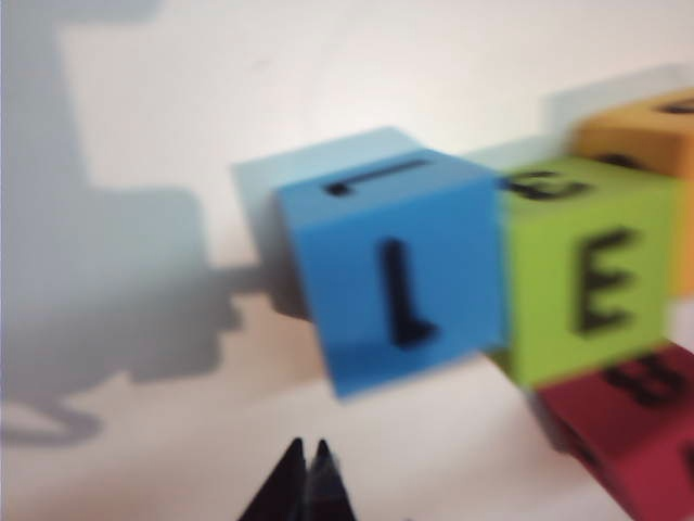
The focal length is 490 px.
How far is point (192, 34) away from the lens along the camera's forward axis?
5.23 inches

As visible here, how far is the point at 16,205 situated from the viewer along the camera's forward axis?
0.455 ft

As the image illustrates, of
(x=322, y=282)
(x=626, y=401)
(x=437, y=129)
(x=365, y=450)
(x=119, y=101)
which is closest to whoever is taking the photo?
(x=322, y=282)

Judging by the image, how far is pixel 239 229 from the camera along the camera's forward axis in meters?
0.155

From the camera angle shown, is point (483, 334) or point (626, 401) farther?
point (626, 401)

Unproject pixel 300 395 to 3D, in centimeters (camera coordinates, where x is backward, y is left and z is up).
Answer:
(-18.2, 2.1, -4.9)

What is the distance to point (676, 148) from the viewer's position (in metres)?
0.125

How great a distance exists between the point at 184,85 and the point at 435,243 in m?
0.083

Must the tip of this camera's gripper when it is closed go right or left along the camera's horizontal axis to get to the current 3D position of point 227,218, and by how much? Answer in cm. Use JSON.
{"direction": "left", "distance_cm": 3.1}

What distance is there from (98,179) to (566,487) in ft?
0.773

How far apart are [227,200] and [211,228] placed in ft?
0.033

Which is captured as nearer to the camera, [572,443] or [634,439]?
[634,439]

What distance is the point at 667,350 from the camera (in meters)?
0.186

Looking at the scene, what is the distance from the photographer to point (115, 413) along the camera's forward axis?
16.8 centimetres

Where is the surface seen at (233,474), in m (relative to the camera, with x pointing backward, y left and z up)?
(-0.188, 0.047, -0.081)

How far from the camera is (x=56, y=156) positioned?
136 mm

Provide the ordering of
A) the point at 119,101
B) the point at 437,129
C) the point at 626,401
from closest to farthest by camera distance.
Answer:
the point at 119,101 → the point at 437,129 → the point at 626,401

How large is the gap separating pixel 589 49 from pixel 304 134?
0.315 feet

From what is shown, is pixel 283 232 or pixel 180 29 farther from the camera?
pixel 283 232

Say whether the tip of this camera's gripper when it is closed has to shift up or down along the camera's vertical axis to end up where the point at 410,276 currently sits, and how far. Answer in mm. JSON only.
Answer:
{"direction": "up", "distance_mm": 34}

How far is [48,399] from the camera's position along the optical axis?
0.527 ft

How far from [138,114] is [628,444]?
185 millimetres

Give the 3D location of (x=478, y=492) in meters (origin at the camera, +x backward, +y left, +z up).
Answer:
(-0.221, -0.055, -0.103)

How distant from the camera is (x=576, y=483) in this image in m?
0.234

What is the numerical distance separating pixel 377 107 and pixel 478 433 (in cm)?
14.1

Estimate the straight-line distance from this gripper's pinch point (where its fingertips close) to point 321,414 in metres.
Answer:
0.095

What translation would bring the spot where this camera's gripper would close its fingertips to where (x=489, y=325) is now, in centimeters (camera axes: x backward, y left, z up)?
(-3.4, -4.4, 2.1)
